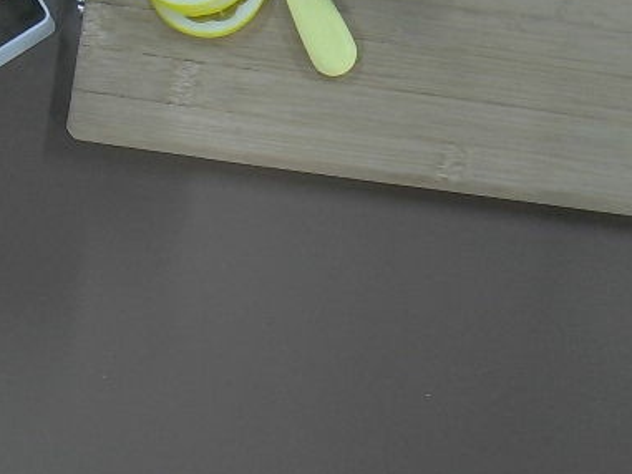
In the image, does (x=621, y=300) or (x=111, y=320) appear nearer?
(x=111, y=320)

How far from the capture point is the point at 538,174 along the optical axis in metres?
0.39

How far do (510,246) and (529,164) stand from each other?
1.60 inches

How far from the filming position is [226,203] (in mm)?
386

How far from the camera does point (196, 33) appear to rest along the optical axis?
373 millimetres

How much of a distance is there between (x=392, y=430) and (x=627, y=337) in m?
0.13

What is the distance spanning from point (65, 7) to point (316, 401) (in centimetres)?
23.5

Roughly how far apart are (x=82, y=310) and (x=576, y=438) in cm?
25.2

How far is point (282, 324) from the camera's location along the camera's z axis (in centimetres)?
38.0

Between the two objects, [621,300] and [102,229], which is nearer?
[102,229]

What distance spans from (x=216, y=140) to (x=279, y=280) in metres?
0.07

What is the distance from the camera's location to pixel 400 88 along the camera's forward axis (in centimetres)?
38.7

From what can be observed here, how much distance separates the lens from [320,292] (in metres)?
0.38

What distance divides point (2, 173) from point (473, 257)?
23.9 cm

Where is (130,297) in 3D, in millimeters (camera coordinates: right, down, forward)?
(-92, 30, 373)

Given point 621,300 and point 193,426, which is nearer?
point 193,426

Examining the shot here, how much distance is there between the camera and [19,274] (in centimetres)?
36.9

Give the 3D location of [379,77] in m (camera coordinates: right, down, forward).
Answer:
(0.030, -0.077, 0.387)

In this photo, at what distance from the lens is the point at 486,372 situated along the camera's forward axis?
0.39m

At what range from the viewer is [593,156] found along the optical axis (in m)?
0.40

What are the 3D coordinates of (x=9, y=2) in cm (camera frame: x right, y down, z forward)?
(-15.3, -11.7, 38.1)
